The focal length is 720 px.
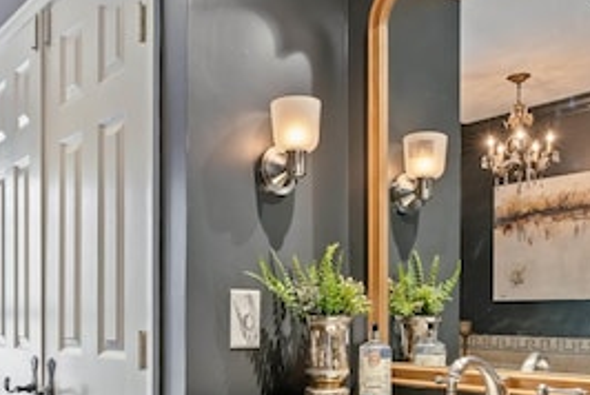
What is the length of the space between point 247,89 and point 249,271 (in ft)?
1.51

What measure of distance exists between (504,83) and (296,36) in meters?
0.56

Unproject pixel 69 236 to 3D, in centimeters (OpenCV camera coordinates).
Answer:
(-70, 12, 218)

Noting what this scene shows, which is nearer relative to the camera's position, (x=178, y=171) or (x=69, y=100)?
(x=178, y=171)

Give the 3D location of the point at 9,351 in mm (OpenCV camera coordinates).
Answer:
(-1039, 560, 2489)

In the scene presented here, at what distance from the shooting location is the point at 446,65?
1.93 meters

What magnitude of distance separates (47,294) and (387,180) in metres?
1.14

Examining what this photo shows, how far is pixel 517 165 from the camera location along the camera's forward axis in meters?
1.76

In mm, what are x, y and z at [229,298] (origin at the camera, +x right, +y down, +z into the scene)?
(-165, 254, 1753)

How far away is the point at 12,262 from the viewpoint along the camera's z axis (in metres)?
2.55

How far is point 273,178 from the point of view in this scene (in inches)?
73.0

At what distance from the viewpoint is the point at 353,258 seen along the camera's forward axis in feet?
6.61

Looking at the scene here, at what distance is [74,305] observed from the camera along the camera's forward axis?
211cm

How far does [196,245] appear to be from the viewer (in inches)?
67.4

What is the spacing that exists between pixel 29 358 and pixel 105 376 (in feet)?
1.80

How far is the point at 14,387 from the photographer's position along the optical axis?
2.39 metres

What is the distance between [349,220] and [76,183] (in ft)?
2.75

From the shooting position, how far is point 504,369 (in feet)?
5.40

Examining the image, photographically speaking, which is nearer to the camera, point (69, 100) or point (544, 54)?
point (544, 54)

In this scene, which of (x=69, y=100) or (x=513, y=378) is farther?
(x=69, y=100)

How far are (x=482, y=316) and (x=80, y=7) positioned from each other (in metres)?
1.47
